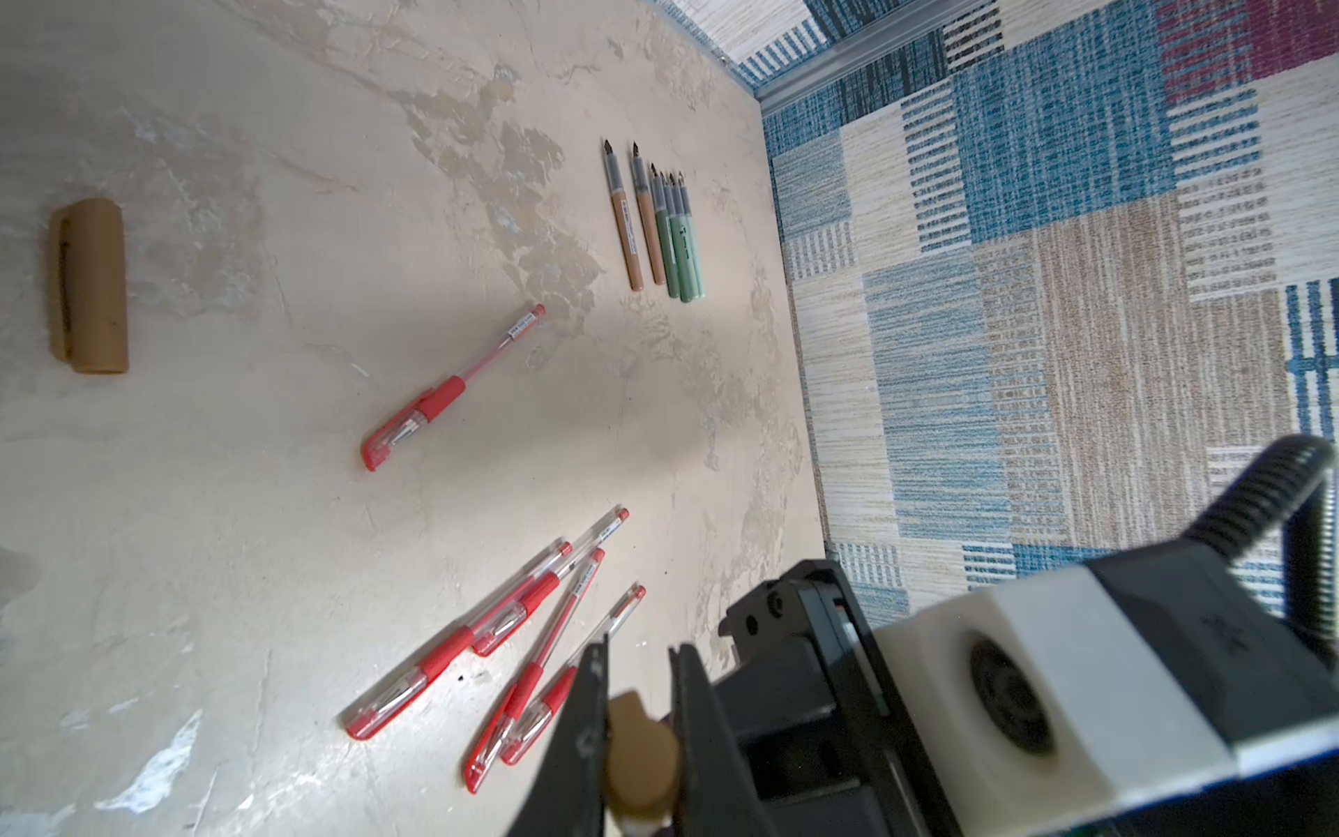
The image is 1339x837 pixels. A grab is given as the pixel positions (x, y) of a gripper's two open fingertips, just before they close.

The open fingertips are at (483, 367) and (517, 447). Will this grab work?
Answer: No

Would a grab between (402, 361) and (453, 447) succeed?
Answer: Yes

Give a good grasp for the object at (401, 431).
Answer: [[346, 471], [466, 372]]

